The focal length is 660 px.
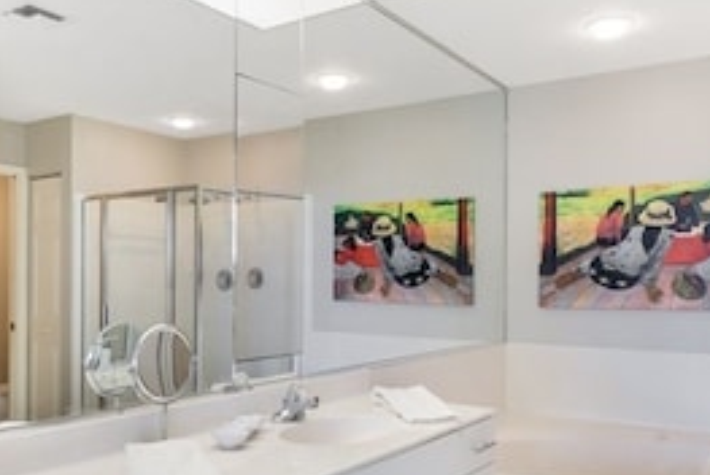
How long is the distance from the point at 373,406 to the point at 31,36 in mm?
1650

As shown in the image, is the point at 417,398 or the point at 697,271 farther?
the point at 697,271

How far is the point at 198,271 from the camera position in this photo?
6.88 feet

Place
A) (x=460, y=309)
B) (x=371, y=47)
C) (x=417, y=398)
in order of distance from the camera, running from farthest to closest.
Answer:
(x=460, y=309) > (x=371, y=47) > (x=417, y=398)

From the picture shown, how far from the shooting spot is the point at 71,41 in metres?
1.75

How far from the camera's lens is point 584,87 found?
142 inches

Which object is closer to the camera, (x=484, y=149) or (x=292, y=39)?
(x=292, y=39)

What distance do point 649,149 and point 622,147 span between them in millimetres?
127

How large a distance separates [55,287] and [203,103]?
0.81 meters

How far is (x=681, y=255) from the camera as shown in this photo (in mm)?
3290

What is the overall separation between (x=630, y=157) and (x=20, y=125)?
9.39 ft

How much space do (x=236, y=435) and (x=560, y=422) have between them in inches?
86.6

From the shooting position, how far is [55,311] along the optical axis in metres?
1.64

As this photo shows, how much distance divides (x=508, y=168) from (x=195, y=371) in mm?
2342

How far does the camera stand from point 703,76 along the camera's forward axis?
3.33 m

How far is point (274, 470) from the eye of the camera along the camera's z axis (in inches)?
62.1

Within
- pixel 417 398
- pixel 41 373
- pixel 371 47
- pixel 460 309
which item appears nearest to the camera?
pixel 41 373

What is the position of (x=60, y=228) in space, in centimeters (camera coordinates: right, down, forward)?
(-76, -2, 166)

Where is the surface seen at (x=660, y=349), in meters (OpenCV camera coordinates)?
(1.48, 0.57, 3.32)

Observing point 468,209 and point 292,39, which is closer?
point 292,39

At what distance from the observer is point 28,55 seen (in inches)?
63.7

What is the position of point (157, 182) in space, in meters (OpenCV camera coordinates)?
(-0.61, -0.16, 1.99)

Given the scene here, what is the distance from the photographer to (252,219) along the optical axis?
232 centimetres
